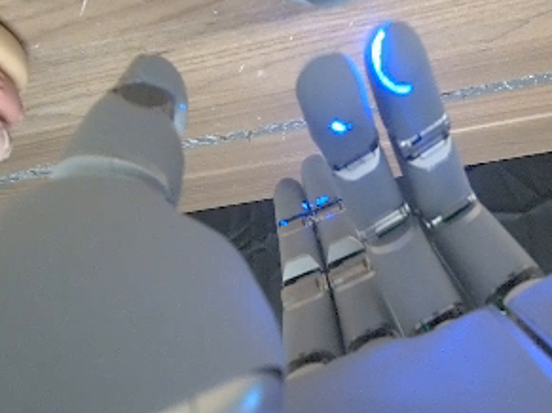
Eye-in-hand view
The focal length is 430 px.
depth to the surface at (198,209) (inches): 25.3
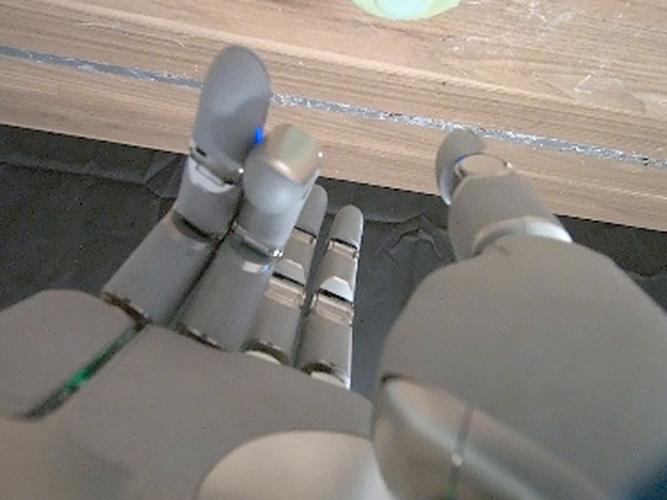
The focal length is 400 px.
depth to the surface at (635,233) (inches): 27.7
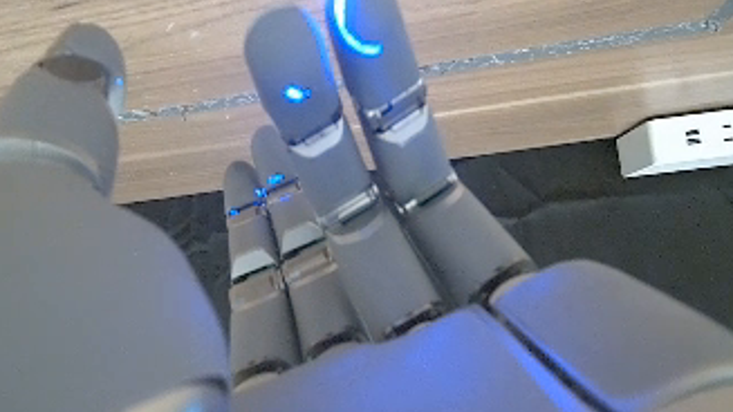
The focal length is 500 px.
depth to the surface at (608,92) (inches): 17.6
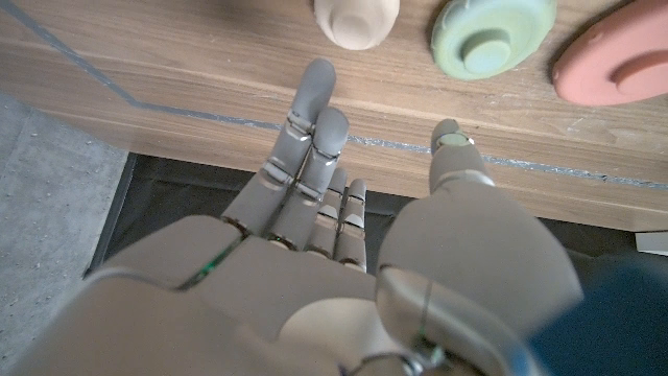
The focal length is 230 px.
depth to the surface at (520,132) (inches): 10.1
